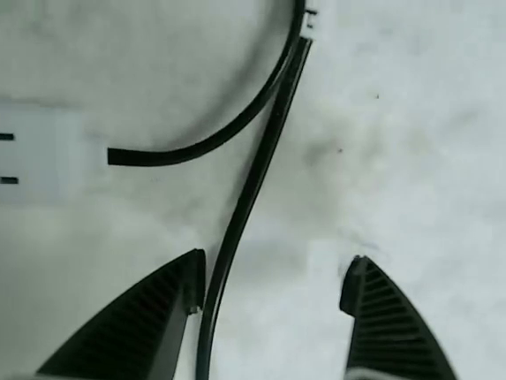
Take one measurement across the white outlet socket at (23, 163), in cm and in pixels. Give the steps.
Actual span ≈ 3.2 cm
Edge pixels: (23, 103), (23, 202)
Apparent span = 202 - 103 = 99 px
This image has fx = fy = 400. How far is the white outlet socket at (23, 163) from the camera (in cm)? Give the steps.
Depth = focal length * actual span / apparent span = 400 * 3.2 / 99 = 12.9 cm
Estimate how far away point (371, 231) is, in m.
0.140
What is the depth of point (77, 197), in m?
0.134
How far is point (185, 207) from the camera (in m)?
0.136
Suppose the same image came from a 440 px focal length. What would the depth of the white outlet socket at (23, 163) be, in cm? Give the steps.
Depth = focal length * actual span / apparent span = 440 * 3.2 / 99 = 14.2 cm
